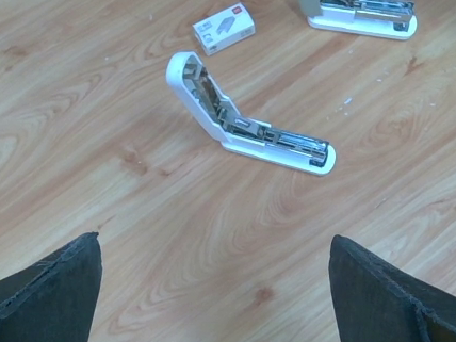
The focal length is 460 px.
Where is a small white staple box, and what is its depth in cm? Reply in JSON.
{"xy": [224, 28], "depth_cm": 45.0}
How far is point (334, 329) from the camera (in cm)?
38.0
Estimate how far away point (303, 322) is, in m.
0.384
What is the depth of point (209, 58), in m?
0.461
